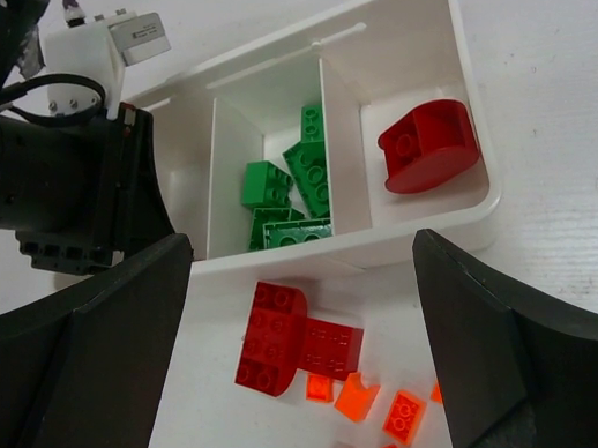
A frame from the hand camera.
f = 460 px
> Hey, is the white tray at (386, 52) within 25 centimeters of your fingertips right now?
Yes.
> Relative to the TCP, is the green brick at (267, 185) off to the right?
No.
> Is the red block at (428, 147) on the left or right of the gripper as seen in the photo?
Right.
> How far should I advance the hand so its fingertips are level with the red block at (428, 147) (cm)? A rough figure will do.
Approximately 9 centimeters.
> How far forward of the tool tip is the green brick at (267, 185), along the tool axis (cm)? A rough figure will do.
Approximately 12 centimeters.
